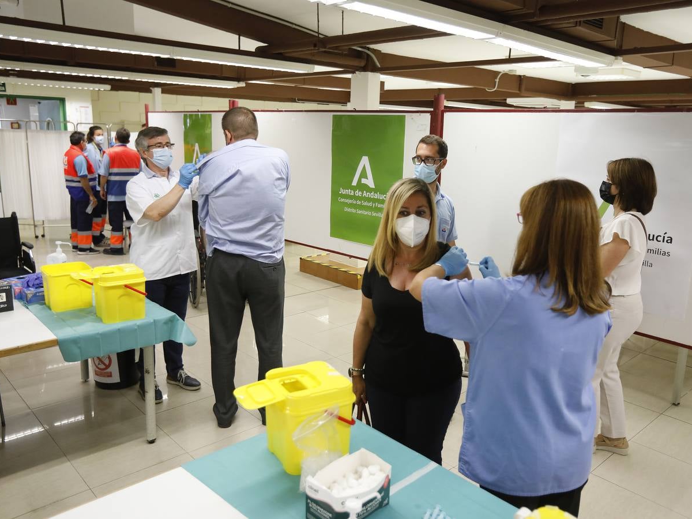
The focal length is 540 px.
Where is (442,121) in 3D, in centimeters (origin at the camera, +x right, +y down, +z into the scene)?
(68, -97, 378)

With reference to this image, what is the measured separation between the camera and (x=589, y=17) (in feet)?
11.0

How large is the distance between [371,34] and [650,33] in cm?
246

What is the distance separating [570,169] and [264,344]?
216 cm

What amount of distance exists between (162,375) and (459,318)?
10.0 feet

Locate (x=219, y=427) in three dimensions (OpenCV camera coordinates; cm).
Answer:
(-76, 101, 324)

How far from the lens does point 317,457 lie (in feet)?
4.74

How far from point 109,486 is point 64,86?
311 inches

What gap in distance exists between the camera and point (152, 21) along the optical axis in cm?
617

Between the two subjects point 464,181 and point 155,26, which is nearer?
point 464,181

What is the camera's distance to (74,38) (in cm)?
435

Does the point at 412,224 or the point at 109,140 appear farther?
the point at 109,140

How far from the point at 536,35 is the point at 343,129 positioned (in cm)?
154

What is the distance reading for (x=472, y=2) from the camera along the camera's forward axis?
3.39 metres

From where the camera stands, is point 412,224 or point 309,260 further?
point 309,260

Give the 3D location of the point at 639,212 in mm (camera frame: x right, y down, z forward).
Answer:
(1522, -244, 2777)

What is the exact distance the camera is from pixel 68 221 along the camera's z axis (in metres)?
10.2

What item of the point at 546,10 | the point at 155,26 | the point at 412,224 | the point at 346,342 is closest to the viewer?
the point at 412,224

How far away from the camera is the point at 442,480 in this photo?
1.52m

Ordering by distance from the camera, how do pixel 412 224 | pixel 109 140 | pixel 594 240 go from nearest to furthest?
pixel 594 240
pixel 412 224
pixel 109 140

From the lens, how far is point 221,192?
2.90 m

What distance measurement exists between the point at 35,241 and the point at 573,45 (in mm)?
8163

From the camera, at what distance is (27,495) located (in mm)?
2596
